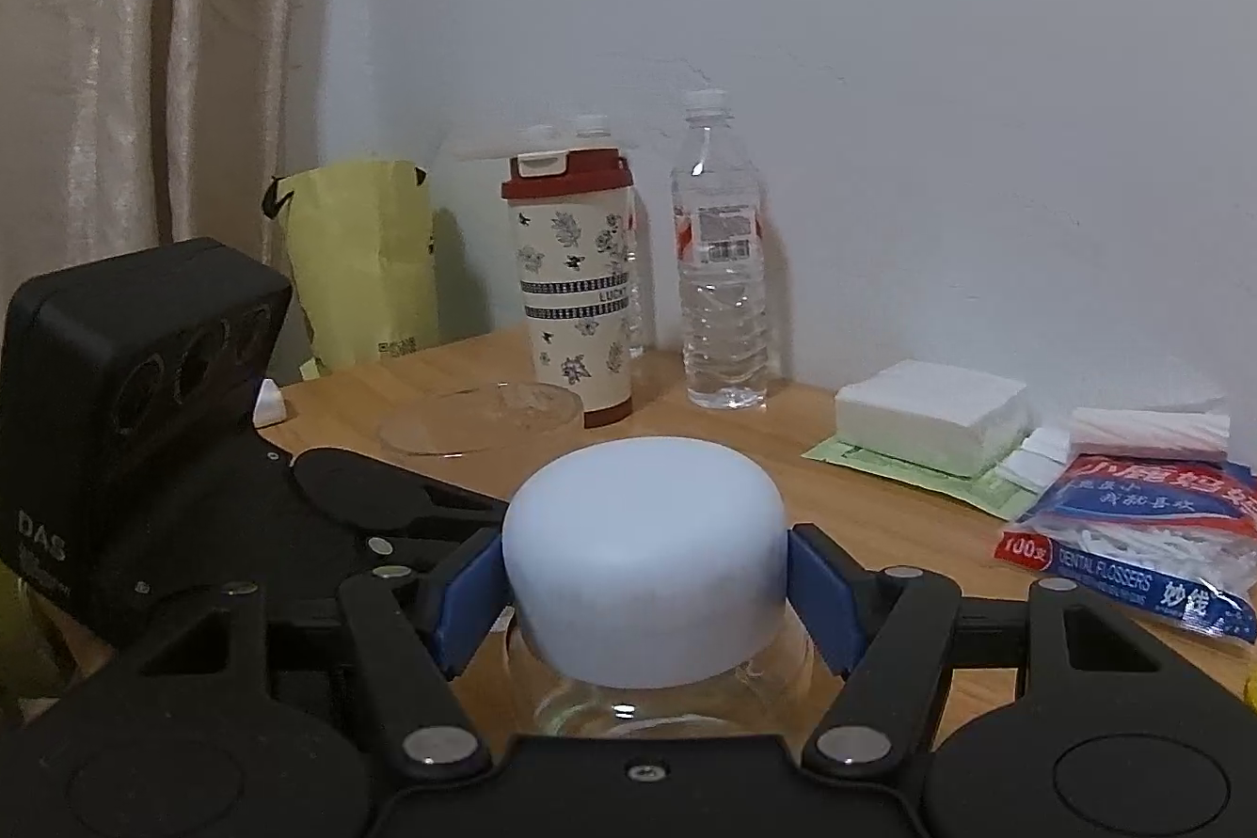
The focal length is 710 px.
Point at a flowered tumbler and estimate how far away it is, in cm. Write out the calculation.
Pixel: (574, 284)
Edge pixels: (560, 149), (609, 424)
Apparent span = √((609 − 560)² + (424 − 149)²) = 279 px
Real span ≈ 19.1 cm
Depth = focal length × real span ÷ apparent span = 710 × 19.1 ÷ 279 = 48.6 cm
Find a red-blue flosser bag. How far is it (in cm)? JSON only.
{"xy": [1144, 539], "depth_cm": 23.1}
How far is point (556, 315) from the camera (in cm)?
46.3
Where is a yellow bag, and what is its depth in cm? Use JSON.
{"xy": [355, 257], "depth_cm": 73.6}
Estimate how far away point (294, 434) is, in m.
0.519
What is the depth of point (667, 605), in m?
0.109
